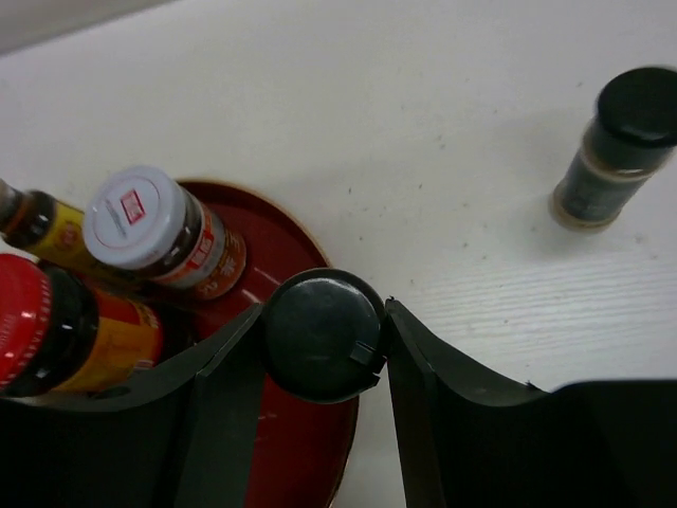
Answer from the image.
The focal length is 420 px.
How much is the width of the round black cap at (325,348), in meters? Approximately 0.036 meters.
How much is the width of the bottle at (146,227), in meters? Approximately 0.056 meters.
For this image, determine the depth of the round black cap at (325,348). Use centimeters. About 12.4 centimeters from the camera.
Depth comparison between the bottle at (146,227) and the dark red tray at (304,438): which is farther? It's the dark red tray.
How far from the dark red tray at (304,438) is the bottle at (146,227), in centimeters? My estimate is 16.2 centimeters.
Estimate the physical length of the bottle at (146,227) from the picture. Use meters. 0.104 meters end to end.
